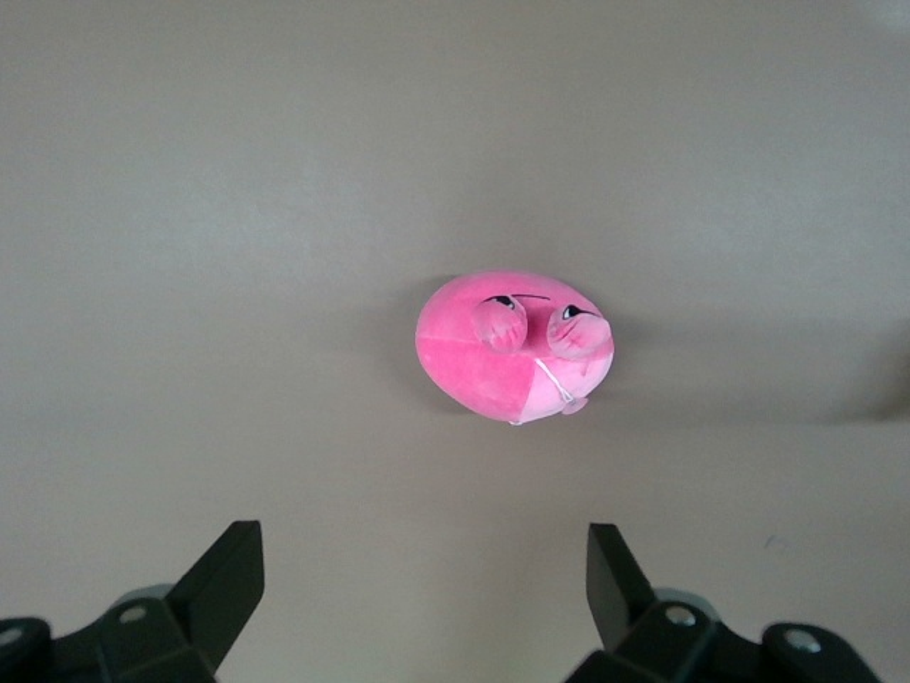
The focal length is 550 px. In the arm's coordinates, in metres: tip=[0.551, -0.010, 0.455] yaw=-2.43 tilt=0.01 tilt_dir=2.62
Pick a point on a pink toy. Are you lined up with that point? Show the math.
Pink toy: pixel (515, 347)
Going straight down, the gripper lands at: (447, 376)
Offset right in the picture ≈ 0.056 m
Offset up in the picture ≈ 0.034 m
Picture right, in the arm's axes = (cos(yaw), sin(yaw)) = (cos(-2.43), sin(-2.43)) = (-0.757, -0.653)
Picture up, in the arm's axes = (-sin(yaw), cos(yaw)) = (0.653, -0.757)
Move = offset right × picture right + offset up × picture up = 0.056 × (-0.757, -0.653) + 0.034 × (0.653, -0.757) = (-0.020, -0.062) m
Target = tip + move = (0.551, -0.010) + (-0.020, -0.062) = (0.531, -0.072) m
Length of the move = √((-0.020)² + (-0.062)²) = 0.065 m
Lined up (within 0.02 m)? 0.065 ≥ 0.02, so no
